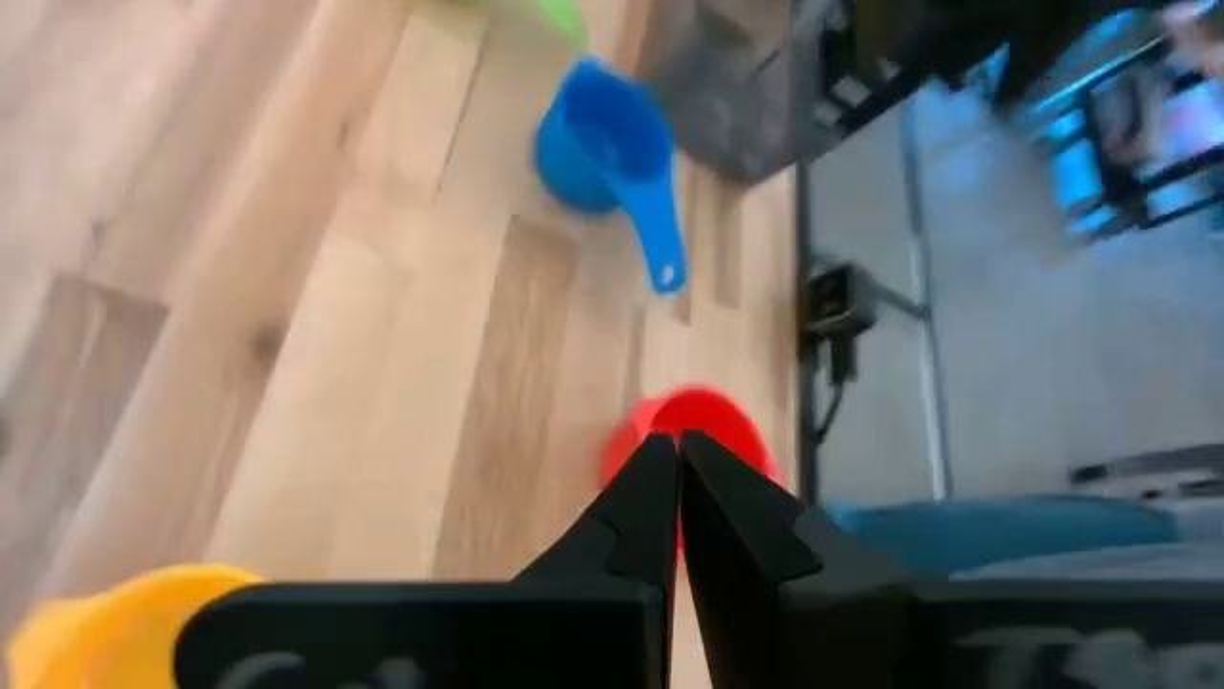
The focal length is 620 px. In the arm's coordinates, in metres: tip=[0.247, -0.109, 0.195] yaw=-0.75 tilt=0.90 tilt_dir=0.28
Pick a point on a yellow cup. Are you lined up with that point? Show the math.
Yellow cup: at (90, 642)
Spot straight below the gripper: (386, 546)
Offset right in the picture ≈ -0.092 m
Offset up in the picture ≈ -0.035 m
Picture right, in the arm's axes = (cos(yaw), sin(yaw)) = (cos(-0.75), sin(-0.75)) = (0.732, -0.682)
Picture up, in the arm's axes = (-sin(yaw), cos(yaw)) = (0.682, 0.732)
Move = offset right × picture right + offset up × picture up = -0.092 × (0.732, -0.682) + (-0.035) × (0.682, 0.732) = (-0.091, 0.037) m
New position = tip + move = (0.247, -0.109) + (-0.091, 0.037) = (0.156, -0.072) m
Length of the move = √((-0.091)² + 0.037²) = 0.098 m
Lined up (within 0.02 m)? 0.098 ≥ 0.02, so no
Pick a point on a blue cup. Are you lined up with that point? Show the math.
Blue cup: at (588, 161)
Spot straight below the gripper: (386, 546)
Offset right in the picture ≈ 0.069 m
Offset up in the picture ≈ 0.205 m
Picture right, in the arm's axes = (cos(yaw), sin(yaw)) = (cos(-0.75), sin(-0.75)) = (0.732, -0.682)
Picture up, in the arm's axes = (-sin(yaw), cos(yaw)) = (0.682, 0.732)
Move = offset right × picture right + offset up × picture up = 0.069 × (0.732, -0.682) + 0.205 × (0.682, 0.732) = (0.190, 0.103) m
New position = tip + move = (0.247, -0.109) + (0.190, 0.103) = (0.437, -0.006) m
Length of the move = √(0.190² + 0.103²) = 0.216 m
Lined up (within 0.02 m)? 0.216 ≥ 0.02, so no
